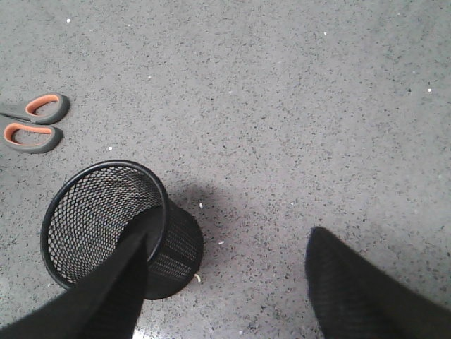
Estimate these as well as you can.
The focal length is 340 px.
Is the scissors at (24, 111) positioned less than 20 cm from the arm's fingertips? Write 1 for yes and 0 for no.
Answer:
0
